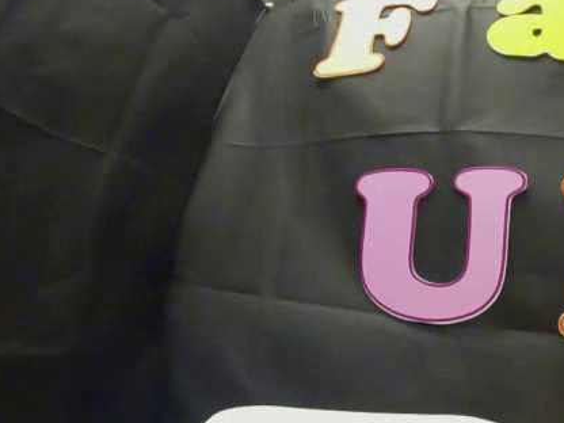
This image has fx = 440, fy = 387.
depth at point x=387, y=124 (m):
0.75
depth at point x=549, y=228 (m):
0.53
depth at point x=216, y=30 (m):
0.96
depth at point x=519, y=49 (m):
0.66
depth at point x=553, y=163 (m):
0.56
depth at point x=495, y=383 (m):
0.52
